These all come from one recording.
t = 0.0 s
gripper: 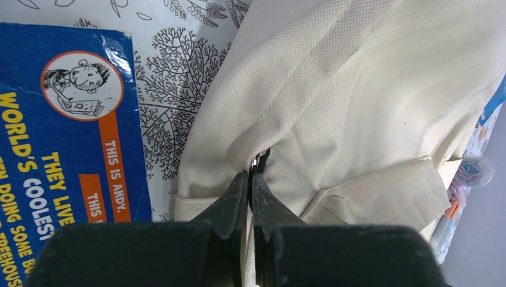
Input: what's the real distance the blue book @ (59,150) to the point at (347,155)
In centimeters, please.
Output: ~16.7 cm
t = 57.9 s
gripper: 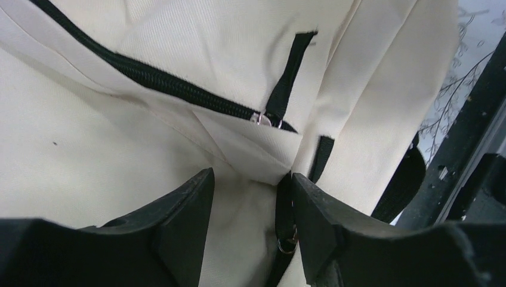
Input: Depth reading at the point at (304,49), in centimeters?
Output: ~15.5 cm
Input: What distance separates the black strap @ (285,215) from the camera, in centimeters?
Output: ~14.6 cm
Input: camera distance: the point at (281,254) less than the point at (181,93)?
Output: no
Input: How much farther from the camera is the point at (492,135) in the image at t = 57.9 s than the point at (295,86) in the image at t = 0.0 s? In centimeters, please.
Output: 8.2 cm
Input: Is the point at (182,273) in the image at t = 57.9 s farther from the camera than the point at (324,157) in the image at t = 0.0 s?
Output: no
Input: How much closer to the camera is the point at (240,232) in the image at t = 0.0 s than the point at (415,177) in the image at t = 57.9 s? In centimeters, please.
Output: 11.3 cm
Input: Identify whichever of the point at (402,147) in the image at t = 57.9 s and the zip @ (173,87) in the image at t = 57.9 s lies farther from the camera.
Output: the point at (402,147) in the image at t = 57.9 s
